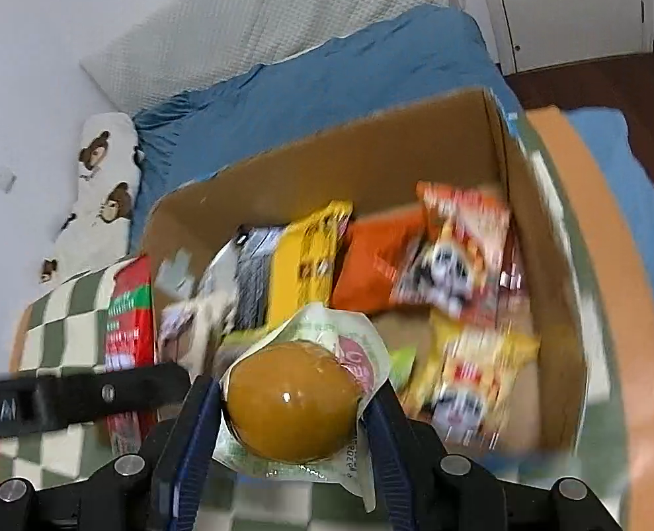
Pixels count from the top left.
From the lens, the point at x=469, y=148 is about 296 mm away.
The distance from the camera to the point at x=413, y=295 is 266 mm.
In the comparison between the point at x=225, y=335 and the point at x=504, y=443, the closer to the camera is the point at x=504, y=443.
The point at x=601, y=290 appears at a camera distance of 242 mm.
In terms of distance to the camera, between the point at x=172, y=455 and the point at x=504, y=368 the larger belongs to the point at x=504, y=368.
